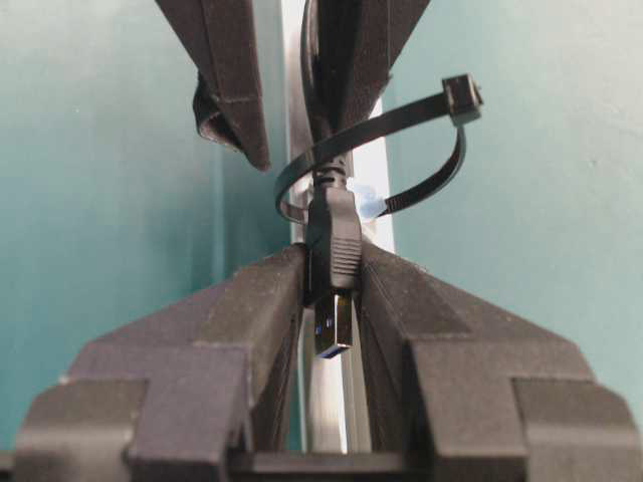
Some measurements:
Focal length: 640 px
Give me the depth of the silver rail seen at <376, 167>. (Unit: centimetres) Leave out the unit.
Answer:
18.9
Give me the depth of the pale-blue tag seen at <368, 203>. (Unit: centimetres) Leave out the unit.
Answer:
18.0
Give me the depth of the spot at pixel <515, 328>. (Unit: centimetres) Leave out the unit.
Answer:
8.4
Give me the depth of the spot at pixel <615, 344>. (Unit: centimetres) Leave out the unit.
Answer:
21.0
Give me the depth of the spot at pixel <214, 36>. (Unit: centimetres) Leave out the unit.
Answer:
11.3
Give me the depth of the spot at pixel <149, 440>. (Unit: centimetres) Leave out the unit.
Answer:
6.5
